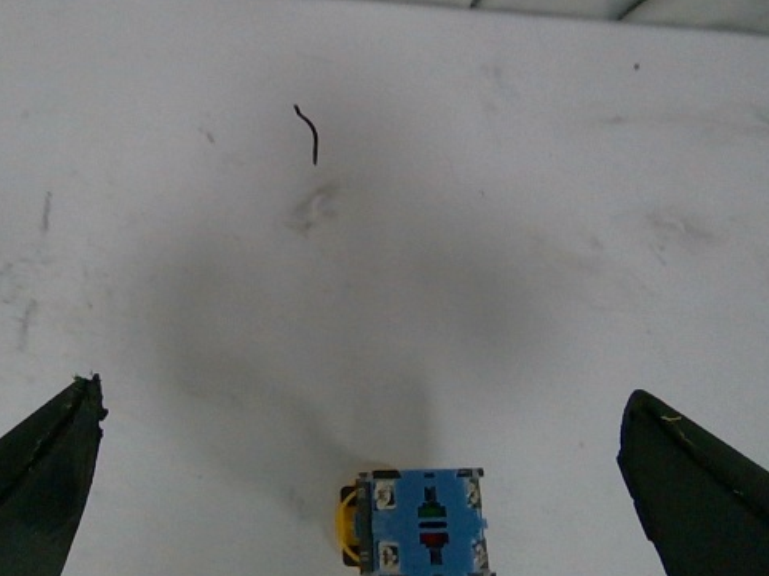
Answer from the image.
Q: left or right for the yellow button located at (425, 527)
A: Hmm, right.
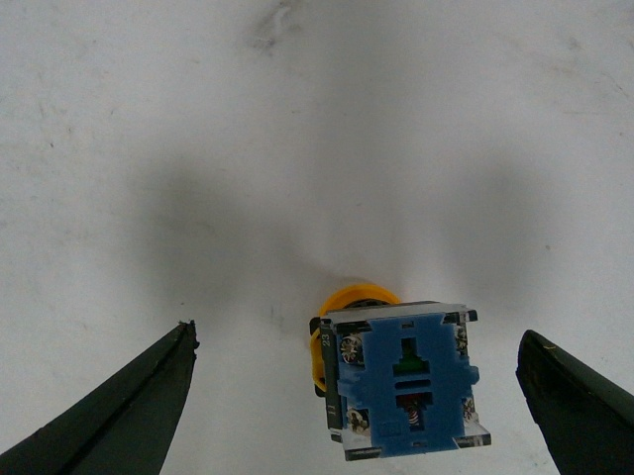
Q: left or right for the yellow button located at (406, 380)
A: Hmm, right.
